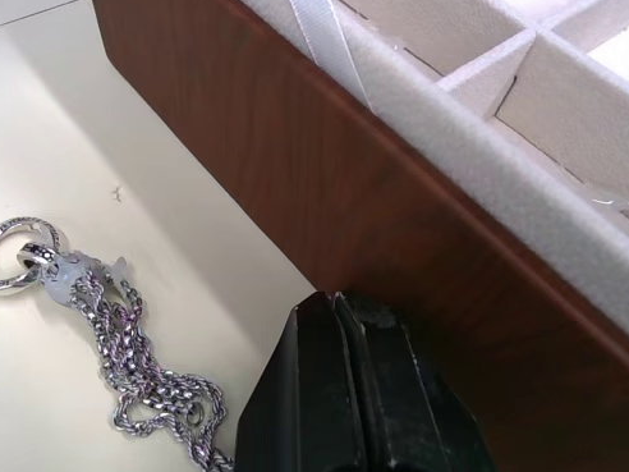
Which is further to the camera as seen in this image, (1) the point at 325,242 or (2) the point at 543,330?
(1) the point at 325,242

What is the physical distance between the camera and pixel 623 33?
0.16 meters

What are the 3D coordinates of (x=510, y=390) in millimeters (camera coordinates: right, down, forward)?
(29, 23, 74)

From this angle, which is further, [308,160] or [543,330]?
[308,160]

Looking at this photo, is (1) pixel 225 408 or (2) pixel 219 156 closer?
(1) pixel 225 408

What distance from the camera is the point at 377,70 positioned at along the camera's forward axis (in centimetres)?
6.9

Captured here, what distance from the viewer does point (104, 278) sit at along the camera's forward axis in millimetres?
110

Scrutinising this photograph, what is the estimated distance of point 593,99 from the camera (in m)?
0.12

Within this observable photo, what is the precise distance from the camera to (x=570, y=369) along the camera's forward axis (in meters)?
0.07

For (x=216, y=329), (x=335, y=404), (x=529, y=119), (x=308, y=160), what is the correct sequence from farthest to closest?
(x=529, y=119) > (x=216, y=329) > (x=308, y=160) > (x=335, y=404)

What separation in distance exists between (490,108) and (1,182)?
125 mm

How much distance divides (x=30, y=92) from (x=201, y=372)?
3.88 inches

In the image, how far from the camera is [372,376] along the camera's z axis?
0.222ft

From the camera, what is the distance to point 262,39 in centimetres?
8.0

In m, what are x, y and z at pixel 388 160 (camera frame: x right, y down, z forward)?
(0.010, -0.010, 0.071)

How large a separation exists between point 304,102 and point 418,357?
0.140 feet

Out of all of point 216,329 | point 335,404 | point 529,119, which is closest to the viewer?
point 335,404

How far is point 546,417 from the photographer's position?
71 mm

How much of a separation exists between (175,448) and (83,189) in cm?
6.8

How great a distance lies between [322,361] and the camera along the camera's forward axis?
0.07 m

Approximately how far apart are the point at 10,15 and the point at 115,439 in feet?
0.46

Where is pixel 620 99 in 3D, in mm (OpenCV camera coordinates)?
(69, -31, 117)
